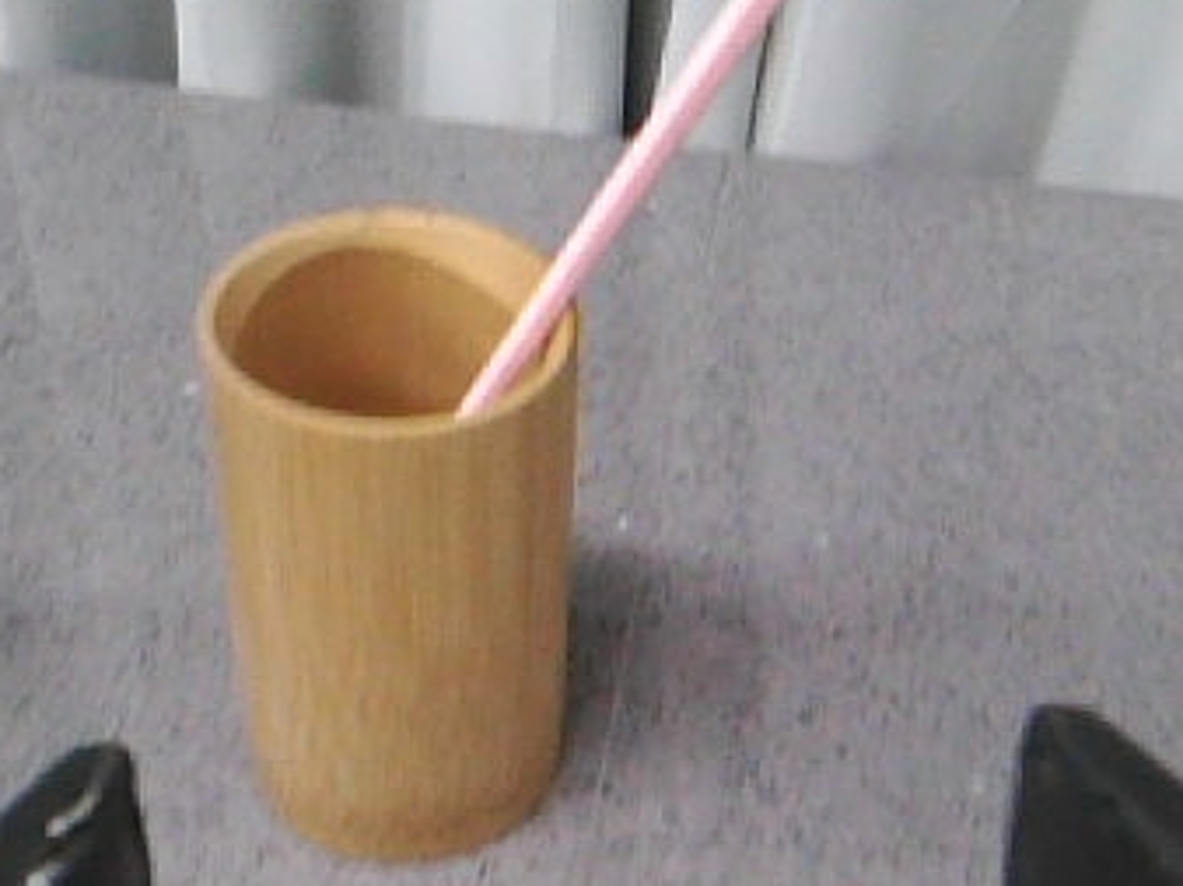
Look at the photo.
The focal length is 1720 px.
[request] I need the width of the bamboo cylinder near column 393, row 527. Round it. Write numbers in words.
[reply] seven centimetres
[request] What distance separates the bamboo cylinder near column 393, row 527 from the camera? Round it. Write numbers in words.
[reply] thirty-four centimetres
